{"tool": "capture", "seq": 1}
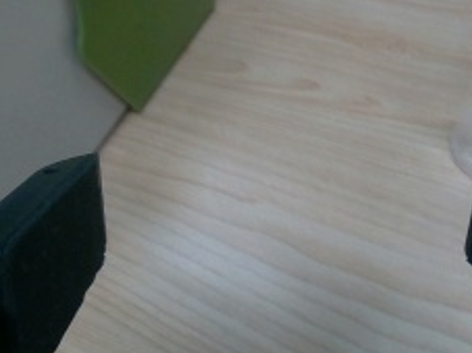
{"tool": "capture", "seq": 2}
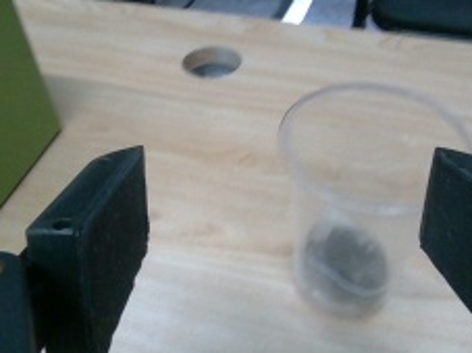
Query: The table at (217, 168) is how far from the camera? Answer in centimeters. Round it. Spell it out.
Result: twenty-nine centimetres
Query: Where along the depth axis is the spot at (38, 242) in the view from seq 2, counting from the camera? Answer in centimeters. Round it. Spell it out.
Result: seven centimetres
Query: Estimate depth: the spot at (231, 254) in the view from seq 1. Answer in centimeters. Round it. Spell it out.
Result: twenty-two centimetres
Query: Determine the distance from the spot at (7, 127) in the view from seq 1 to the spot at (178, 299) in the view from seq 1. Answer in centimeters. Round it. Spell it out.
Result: ten centimetres
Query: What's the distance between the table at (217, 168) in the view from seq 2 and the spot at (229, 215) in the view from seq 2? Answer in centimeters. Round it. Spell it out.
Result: four centimetres
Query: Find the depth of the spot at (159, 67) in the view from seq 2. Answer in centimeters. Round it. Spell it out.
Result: thirty-eight centimetres
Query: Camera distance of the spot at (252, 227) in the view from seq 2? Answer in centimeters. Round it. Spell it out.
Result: twenty-six centimetres
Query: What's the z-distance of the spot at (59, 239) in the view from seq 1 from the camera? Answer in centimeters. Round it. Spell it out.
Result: eight centimetres
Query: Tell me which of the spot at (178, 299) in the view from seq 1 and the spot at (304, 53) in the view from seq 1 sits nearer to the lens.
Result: the spot at (178, 299) in the view from seq 1
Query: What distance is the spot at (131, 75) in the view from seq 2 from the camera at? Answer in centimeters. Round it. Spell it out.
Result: thirty-seven centimetres
